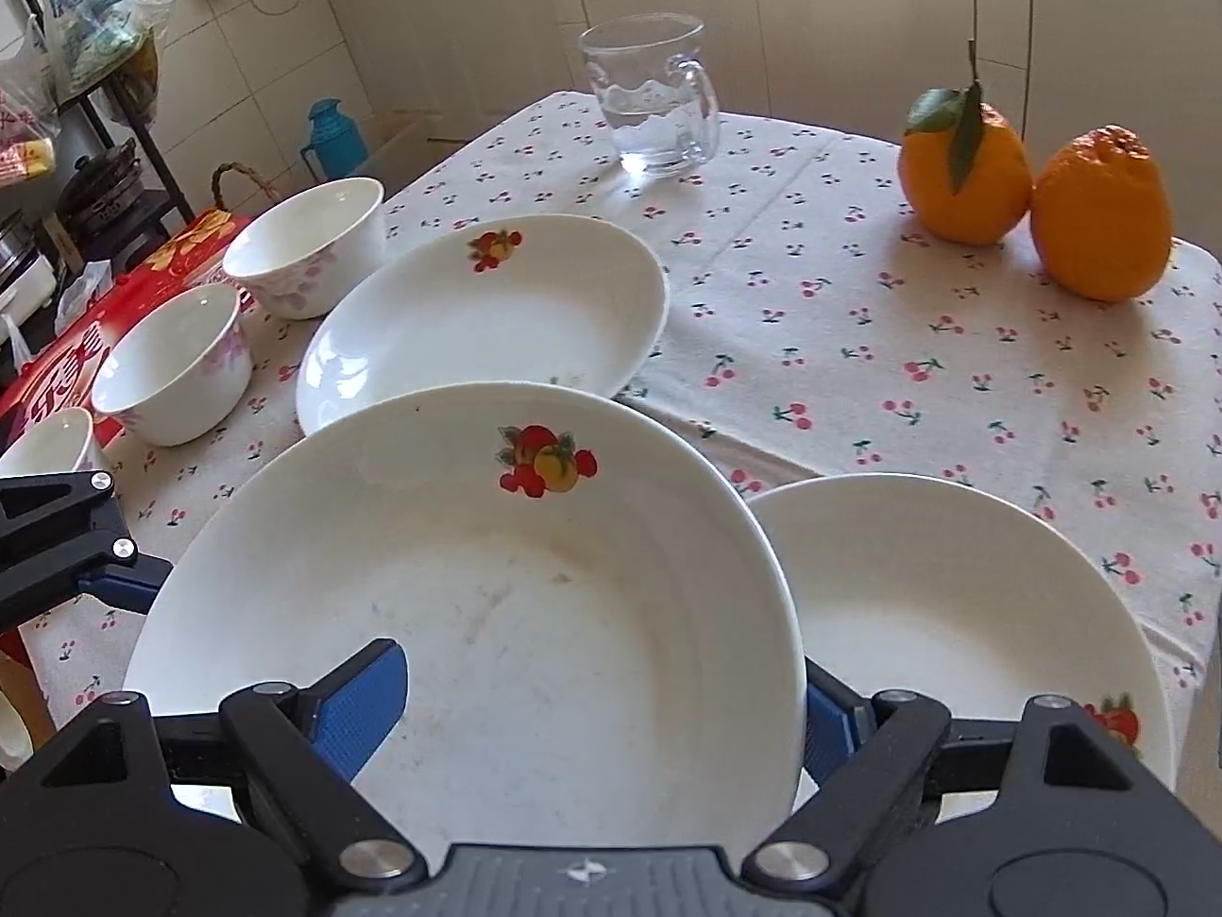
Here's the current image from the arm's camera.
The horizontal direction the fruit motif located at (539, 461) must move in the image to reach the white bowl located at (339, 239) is left.
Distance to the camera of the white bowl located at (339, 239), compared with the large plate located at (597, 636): farther.
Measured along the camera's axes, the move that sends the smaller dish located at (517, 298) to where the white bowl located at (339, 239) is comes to 10 centimeters left, 4 centimeters up and 1 centimeter back.
